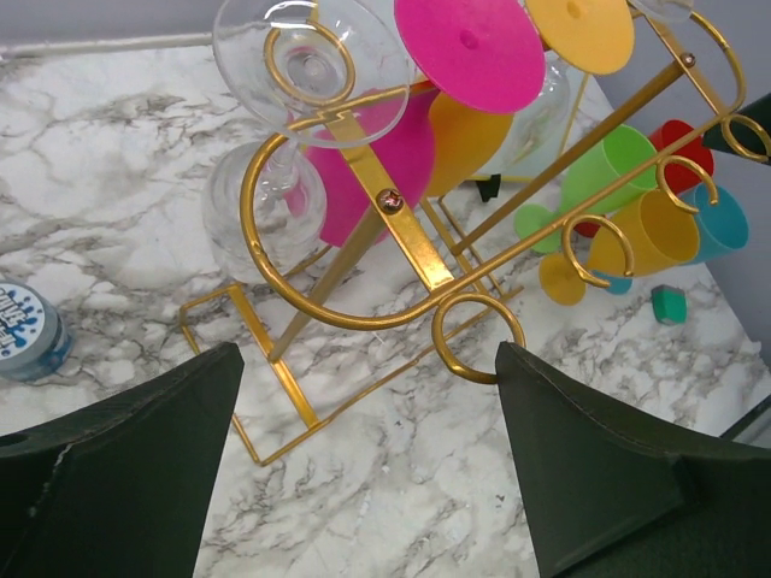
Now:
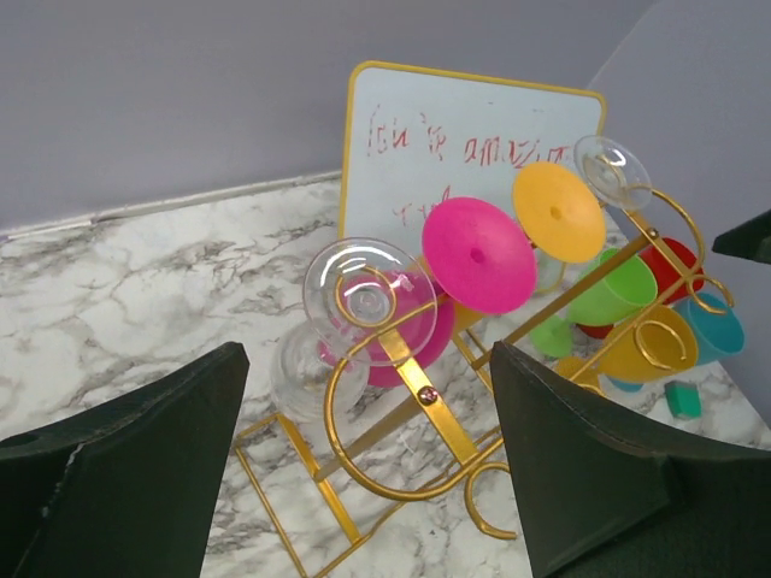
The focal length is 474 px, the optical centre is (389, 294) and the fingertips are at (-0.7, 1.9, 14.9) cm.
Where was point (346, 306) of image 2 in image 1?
[281, 71]
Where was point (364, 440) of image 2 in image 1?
[319, 287]
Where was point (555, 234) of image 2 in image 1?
[572, 35]
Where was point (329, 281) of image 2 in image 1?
[260, 37]
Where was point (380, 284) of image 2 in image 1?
[330, 47]
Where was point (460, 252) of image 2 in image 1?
[447, 31]
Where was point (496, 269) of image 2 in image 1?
[494, 59]
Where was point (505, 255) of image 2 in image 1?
[506, 44]
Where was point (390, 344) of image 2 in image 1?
[343, 130]
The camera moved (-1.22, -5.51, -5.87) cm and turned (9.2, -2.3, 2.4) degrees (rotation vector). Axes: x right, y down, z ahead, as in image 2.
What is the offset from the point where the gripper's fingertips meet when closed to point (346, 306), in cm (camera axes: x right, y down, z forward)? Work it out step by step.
Match in image 1: (281, 71)
Lens distortion: small
Corrected for the turn = (281, 71) rotated by (-9.2, 2.3, -2.4) degrees = (299, 163)
Disparity in y = 163 - 306 = -143 px
Pixels from centre = 163 - 294 = -131 px
Depth = (focal length * move down - pixels from centre * move ahead) / disparity = (474 * (-5.51) - (-131) * (-5.87)) / (-143) = (-2611.74 - 768.97) / (-143) = -3380.71 / (-143) = 23.6 cm
Right of the camera = (x - centre x) * depth / focal length = (346 - 389) * 23.6 / 474 = -2.1 cm
Down from the camera = (y - centre y) * depth / focal length = (306 - 294) * 23.6 / 474 = 0.6 cm
Offset = (right, down, depth) - fingertips = (-2.1, 0.6, 23.6) - (-0.7, 1.9, 14.9) = (-1.4, -1.3, 8.7) cm
Is that point where the fingertips would close? no
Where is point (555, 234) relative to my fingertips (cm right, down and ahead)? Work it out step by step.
Match in image 1: (572, 35)
Lens distortion: small
Corrected for the turn = (572, 35) rotated by (-9.2, 2.3, -2.4) degrees = (571, 116)
Disparity in y = 116 - 234 = -118 px
Pixels from centre = 116 - 294 = -178 px
Depth = (focal length * move down - pixels from centre * move ahead) / disparity = (474 * (-5.51) - (-178) * (-5.87)) / (-118) = (-2611.74 - 1044.86) / (-118) = -3656.6 / (-118) = 31.0 cm
Right of the camera = (x - centre x) * depth / focal length = (555 - 389) * 31.0 / 474 = 10.9 cm
Down from the camera = (y - centre y) * depth / focal length = (234 - 294) * 31.0 / 474 = -3.9 cm
Offset = (right, down, depth) - fingertips = (10.9, -3.9, 31.0) - (-0.7, 1.9, 14.9) = (11.6, -5.8, 16.1) cm
Is that point where the fingertips would close? no
